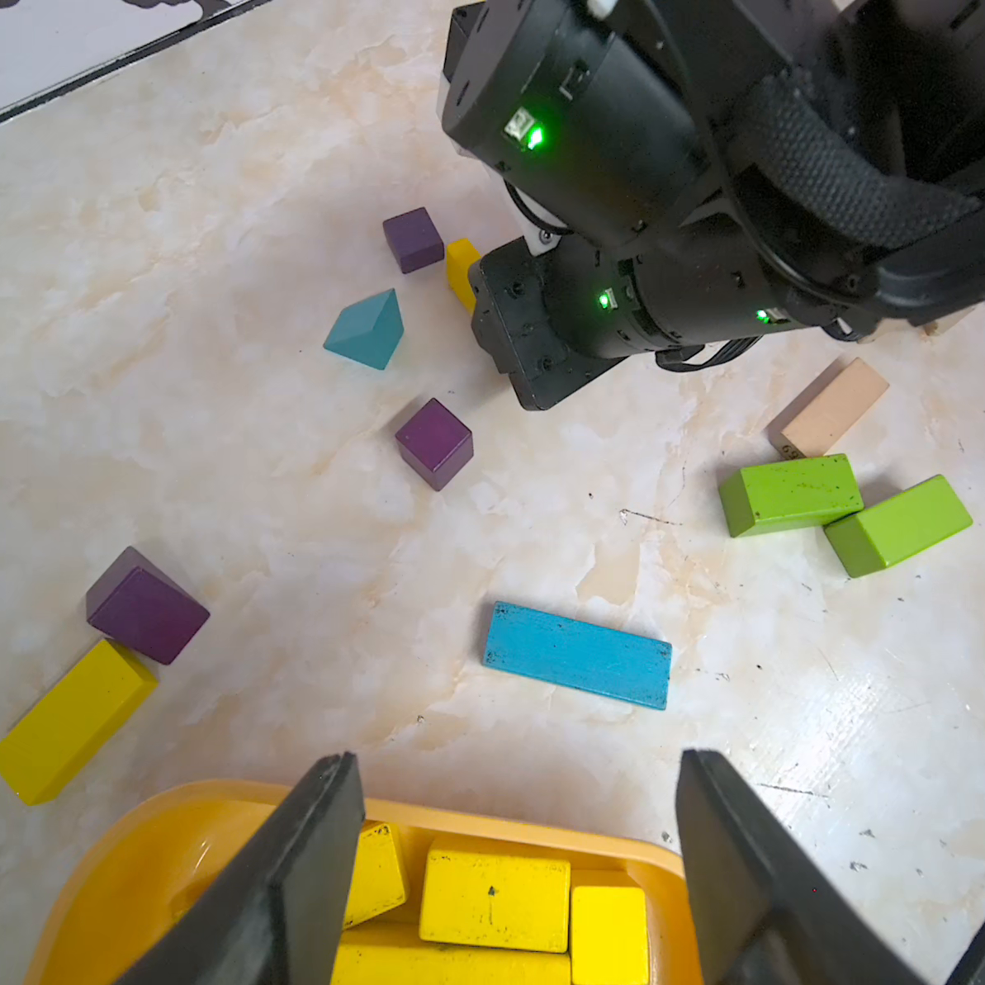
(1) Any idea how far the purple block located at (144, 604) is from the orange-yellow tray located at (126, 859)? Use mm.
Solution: 100 mm.
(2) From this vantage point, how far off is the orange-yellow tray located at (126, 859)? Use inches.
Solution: 8 in.
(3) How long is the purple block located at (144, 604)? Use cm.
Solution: 5 cm.
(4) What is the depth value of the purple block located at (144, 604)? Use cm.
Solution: 26 cm.
